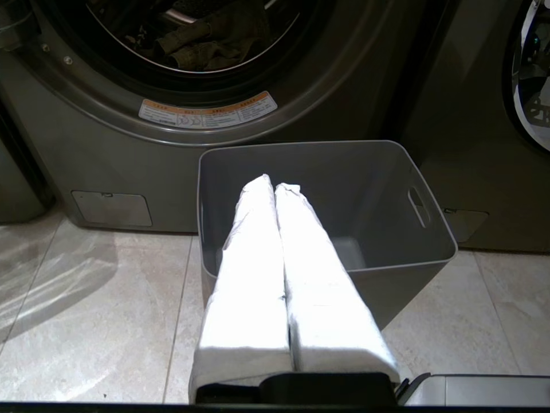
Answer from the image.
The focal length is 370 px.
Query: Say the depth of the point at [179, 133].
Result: It's roughly 658 millimetres from the lens.
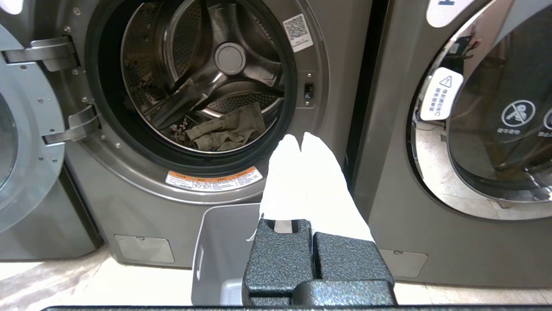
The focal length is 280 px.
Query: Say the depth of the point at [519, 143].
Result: It's roughly 555 millimetres from the lens.
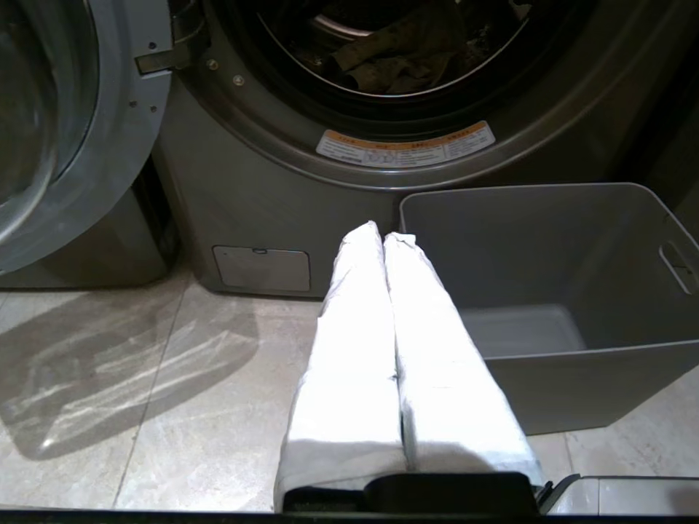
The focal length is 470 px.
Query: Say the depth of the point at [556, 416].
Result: It's roughly 672 millimetres from the lens.
